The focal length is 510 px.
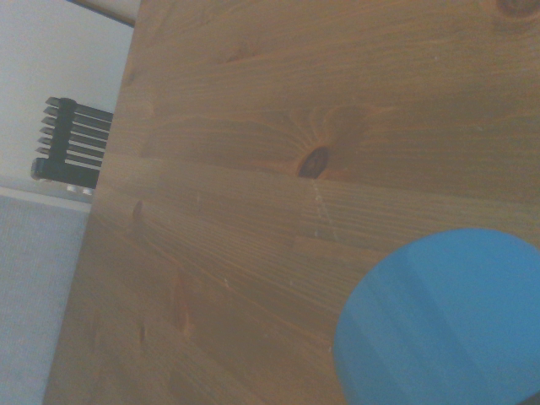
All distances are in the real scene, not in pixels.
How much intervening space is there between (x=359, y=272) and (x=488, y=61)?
118 mm

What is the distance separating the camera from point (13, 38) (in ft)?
4.49

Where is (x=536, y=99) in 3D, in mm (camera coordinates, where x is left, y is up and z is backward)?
(-107, 42, -208)

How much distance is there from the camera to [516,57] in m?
0.22

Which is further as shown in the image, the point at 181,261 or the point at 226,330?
the point at 181,261

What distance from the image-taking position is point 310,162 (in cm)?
32.5

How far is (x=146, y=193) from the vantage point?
0.56 meters

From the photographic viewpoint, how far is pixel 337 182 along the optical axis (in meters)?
0.30

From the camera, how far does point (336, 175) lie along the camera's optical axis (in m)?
0.30

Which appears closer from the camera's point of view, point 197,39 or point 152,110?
point 197,39

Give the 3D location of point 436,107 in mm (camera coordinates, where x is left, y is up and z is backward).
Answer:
(-81, 46, -250)

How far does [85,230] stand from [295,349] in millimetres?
510

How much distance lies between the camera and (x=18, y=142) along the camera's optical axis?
1.39 m

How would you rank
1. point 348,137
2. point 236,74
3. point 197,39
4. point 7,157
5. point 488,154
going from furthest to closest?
point 7,157
point 197,39
point 236,74
point 348,137
point 488,154

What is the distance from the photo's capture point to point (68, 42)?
56.47 inches

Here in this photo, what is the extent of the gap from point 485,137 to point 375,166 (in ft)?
0.21

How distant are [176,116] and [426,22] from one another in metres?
0.32

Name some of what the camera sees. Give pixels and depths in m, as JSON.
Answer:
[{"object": "dark knot", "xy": [316, 161], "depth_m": 0.319}]
